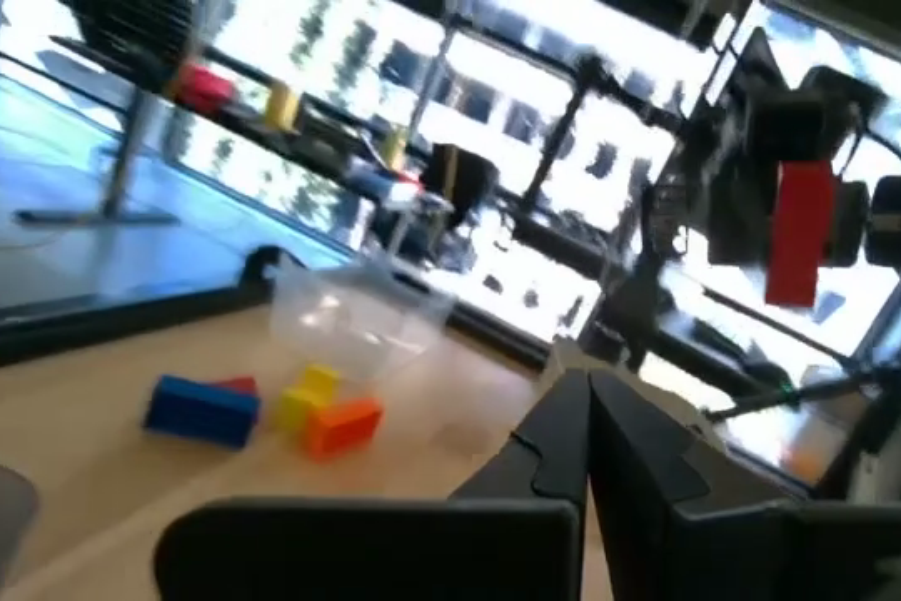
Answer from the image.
Would a person facing the camera see the orange block @ (342, 424) to the right of the blue block @ (201, 411)?
A: no
B: yes
Answer:
A: no
Reading the image from left to right, which do you come to first, the blue block @ (201, 411) or the orange block @ (342, 424)?
A: the blue block
B: the orange block
Answer:
A: the blue block
A crop window starts centred on the image; to move it farther from the yellow block @ (301, 403), should it slide right or left?
A: right
B: left
Answer:
A: right
